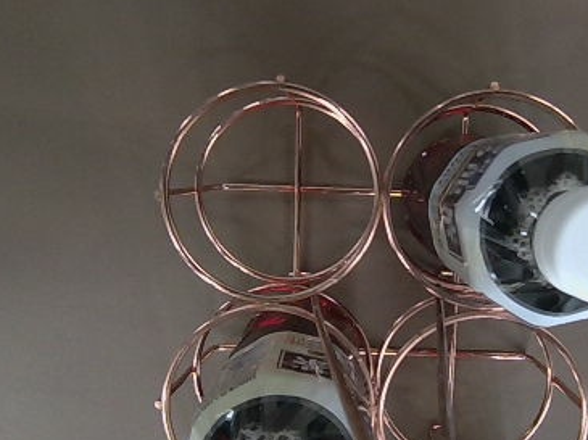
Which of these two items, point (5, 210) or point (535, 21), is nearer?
point (535, 21)

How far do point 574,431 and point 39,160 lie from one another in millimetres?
329

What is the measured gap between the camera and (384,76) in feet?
1.323

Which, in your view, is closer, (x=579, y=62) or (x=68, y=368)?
(x=579, y=62)

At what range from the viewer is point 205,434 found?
0.764 feet

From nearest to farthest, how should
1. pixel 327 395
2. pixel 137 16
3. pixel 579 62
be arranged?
pixel 327 395
pixel 579 62
pixel 137 16

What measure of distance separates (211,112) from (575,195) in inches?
10.09

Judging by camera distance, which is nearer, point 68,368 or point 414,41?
point 414,41

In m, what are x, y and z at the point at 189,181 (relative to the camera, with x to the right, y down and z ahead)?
(-0.056, -0.021, 0.416)

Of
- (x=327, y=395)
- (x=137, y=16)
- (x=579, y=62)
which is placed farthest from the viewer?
(x=137, y=16)

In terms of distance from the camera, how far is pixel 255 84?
346 millimetres

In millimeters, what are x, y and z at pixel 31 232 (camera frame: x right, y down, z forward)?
(-142, 8, 427)

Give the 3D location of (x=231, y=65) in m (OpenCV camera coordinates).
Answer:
(-0.033, -0.082, 0.412)

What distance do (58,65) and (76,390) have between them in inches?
6.99

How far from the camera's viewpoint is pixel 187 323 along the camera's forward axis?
419 millimetres

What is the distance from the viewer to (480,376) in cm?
40.2

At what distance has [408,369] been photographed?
406mm

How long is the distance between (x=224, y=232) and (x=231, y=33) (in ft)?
0.348

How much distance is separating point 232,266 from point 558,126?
19.1 centimetres

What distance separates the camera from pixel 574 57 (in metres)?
0.391

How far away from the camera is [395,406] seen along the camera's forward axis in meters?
0.407

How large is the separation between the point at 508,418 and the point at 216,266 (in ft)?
0.597

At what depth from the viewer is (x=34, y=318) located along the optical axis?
428mm
